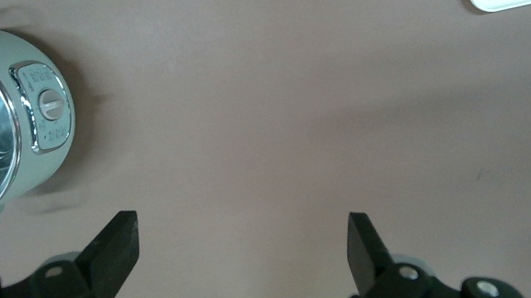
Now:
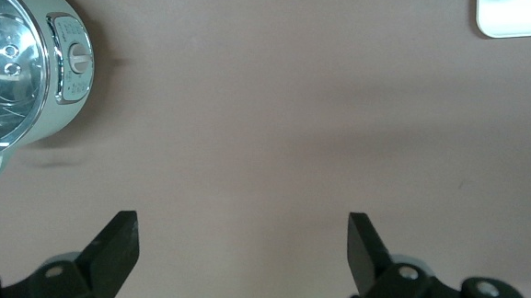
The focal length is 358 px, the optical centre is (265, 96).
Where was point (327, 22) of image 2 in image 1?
[305, 24]
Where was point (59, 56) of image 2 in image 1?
[28, 107]
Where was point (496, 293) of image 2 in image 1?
on the gripper
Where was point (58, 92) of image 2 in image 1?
[33, 143]
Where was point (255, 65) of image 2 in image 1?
[237, 81]
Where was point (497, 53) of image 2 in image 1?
[498, 28]
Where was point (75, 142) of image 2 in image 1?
[71, 184]
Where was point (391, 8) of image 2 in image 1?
out of view
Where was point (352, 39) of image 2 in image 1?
[335, 37]
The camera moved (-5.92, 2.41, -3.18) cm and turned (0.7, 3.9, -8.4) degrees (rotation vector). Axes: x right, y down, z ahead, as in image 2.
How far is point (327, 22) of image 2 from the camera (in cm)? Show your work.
Same point in image 1: (305, 24)
Lens distortion: small
Corrected for the turn = (305, 24) rotated by (-0.7, -3.9, 8.4) degrees = (290, 34)
Disparity in x = 290 − 327 = -37 px
Pixels from centre = 290 − 265 = 25 px
Depth = (focal length × move right − pixels from centre × move ahead) / disparity = (358 × (-5.92) − 25 × (-3.18)) / (-37) = (-2119.36 − (-79.5)) / (-37) = -2039.86 / (-37) = 55.1 cm
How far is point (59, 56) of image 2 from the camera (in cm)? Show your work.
Same point in image 1: (28, 107)
Lens distortion: small
Corrected for the turn = (28, 107) rotated by (-0.7, -3.9, 8.4) degrees = (-8, 74)
Disparity in x = -8 − 59 = -67 px
Pixels from centre = -8 − 265 = -273 px
Depth = (focal length × move right − pixels from centre × move ahead) / disparity = (358 × (-5.92) − (-273) × (-3.18)) / (-67) = (-2119.36 − 868.14) / (-67) = -2987.5 / (-67) = 44.6 cm
